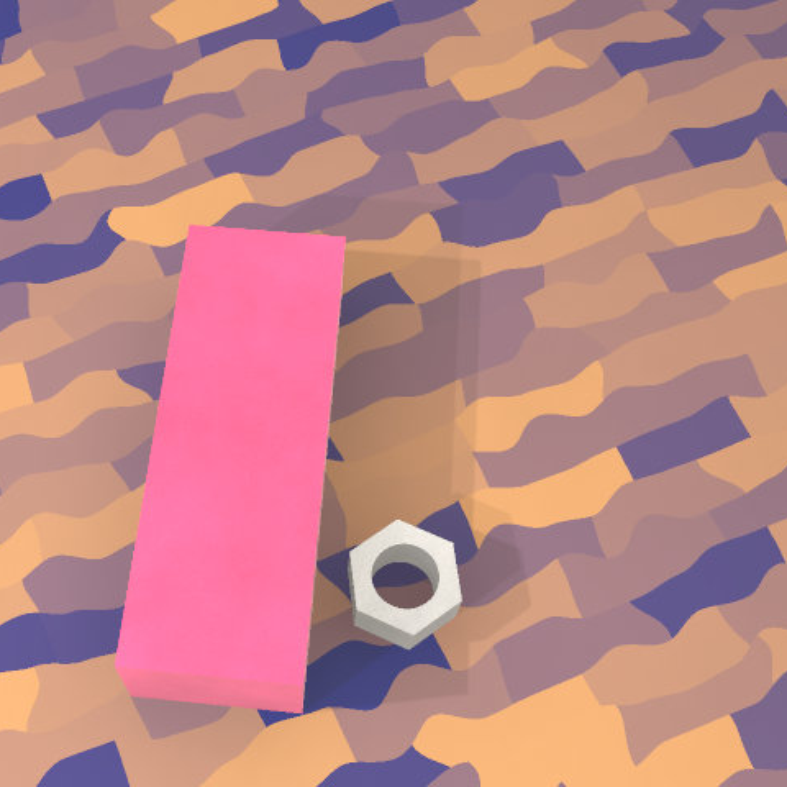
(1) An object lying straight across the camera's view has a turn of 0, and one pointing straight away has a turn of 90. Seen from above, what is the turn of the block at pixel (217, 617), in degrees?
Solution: roughly 87 deg
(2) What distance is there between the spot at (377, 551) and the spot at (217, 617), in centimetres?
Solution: roughly 5.8 centimeters
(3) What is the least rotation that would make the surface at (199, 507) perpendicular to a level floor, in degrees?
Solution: roughly 90 deg
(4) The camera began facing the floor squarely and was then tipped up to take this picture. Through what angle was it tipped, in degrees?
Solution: roughly 28 deg
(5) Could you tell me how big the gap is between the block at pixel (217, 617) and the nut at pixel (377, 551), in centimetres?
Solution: roughly 1.0 centimeters
